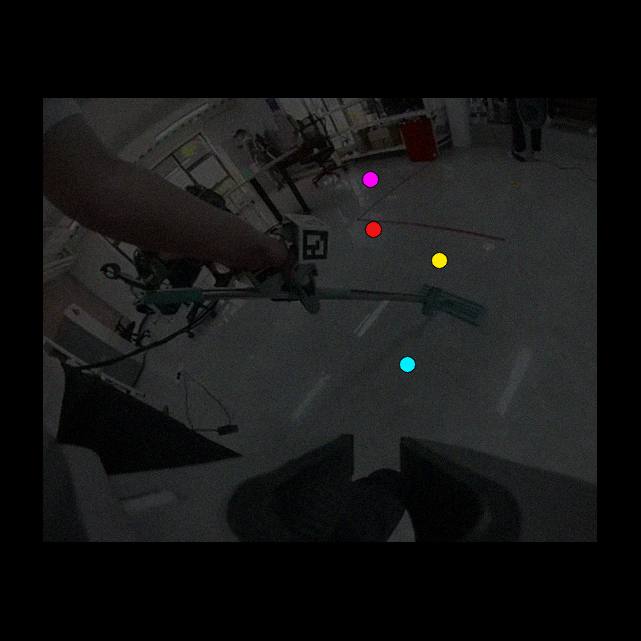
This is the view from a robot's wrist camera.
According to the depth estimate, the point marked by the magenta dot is 80.8 in from the camera.
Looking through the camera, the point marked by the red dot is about 54.6 in away.
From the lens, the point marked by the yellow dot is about 36.3 in away.
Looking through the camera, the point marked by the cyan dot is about 28.8 in away.
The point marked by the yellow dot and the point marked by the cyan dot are 23.3 in apart.
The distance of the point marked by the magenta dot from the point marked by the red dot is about 45.6 in.
